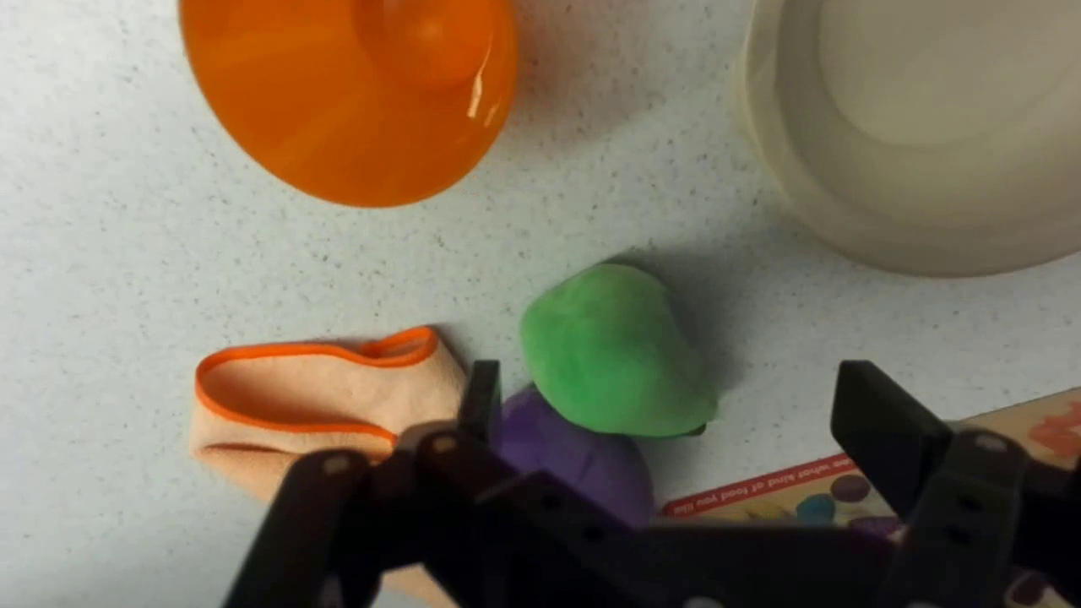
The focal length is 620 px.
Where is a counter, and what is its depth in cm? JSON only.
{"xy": [153, 279], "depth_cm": 26.9}
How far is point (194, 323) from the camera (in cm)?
27.9
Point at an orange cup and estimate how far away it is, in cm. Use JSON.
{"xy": [351, 101], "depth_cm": 19.9}
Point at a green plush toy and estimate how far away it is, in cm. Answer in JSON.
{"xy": [617, 350], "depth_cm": 21.4}
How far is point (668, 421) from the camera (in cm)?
22.7
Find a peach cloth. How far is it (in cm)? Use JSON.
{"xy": [329, 393], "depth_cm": 28.9}
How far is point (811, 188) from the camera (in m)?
0.194
